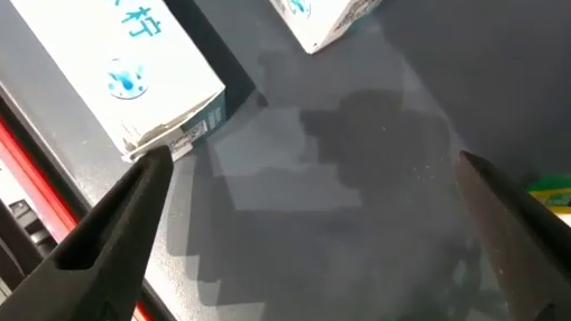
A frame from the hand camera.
Compare the spot at [72, 60] with the spot at [36, 157]: which one is closer to the camera?
spot at [72, 60]
What distance is the spot at [424, 240] from the camera at in inches? Digits only.
6.9
What depth would a depth sensor at the camera report for the spot at [270, 129] in inches? Digits only.
6.7
